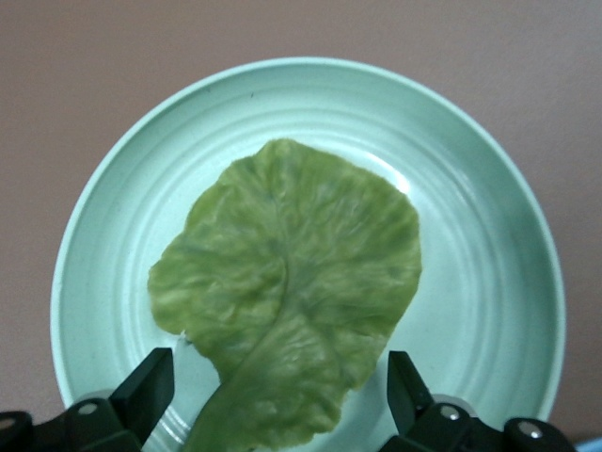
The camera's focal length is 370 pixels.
Is the crinkled green lettuce farther than 66 millimeters from the gripper's fingertips by straight-line distance? (Y/N)
N
If I nudge the gripper to the left, will it move away from the mint green plate at pixel 482,329? (Y/N)
Y
up or down in the image to move the gripper toward the mint green plate at pixel 482,329?
up
